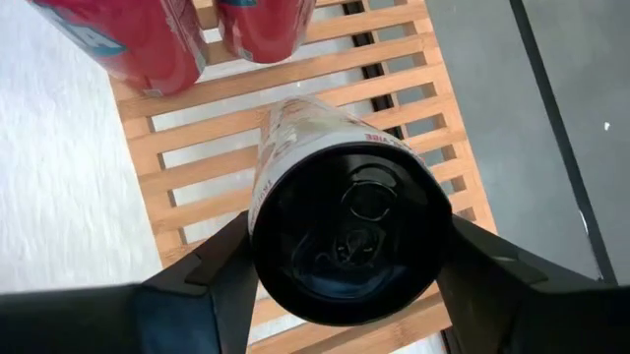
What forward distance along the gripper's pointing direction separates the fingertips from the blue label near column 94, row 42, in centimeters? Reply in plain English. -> Ignoring sideways offset, the blue label near column 94, row 42 is ahead of the fingertips along the gripper's pointing direction by 6 centimeters.
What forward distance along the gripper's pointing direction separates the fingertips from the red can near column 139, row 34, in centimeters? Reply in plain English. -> Ignoring sideways offset, the red can near column 139, row 34 is ahead of the fingertips along the gripper's pointing direction by 6 centimeters.
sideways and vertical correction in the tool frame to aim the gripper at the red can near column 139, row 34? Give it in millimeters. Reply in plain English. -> In the gripper's frame, pointing the fingers straight at the red can near column 139, row 34 calls for a shift of 88 millimeters to the left and 65 millimeters up.
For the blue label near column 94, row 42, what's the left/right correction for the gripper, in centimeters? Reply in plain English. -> The lateral shift required before the jaws line up with the blue label near column 94, row 42 is 11 centimeters to the left.
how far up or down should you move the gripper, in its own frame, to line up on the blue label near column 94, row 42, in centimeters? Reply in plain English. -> For the arm to point straight at the blue label near column 94, row 42, its up/down shift in the gripper frame is 6 centimeters up.
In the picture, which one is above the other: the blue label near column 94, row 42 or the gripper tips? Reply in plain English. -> The blue label near column 94, row 42 appears above the gripper tips in the picture.
